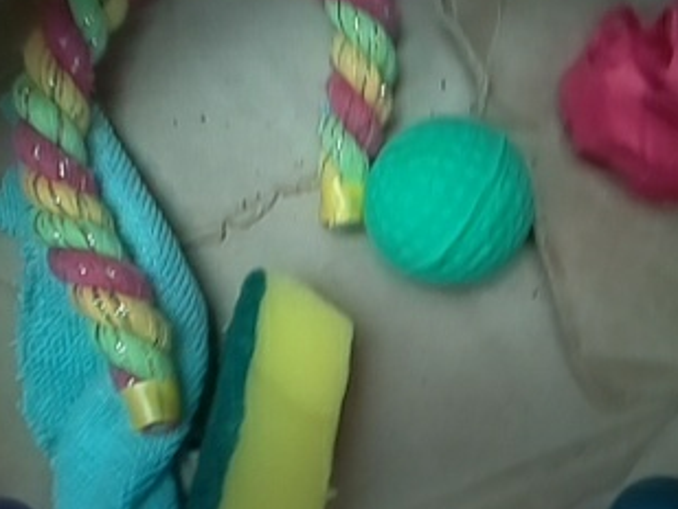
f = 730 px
open gripper how much for the green textured ball? Answer: Roughly 1.5 inches
Next, the distance between the teal cloth near (x=113, y=470) and the green textured ball near (x=450, y=200). Answer: Roughly 3.8 inches
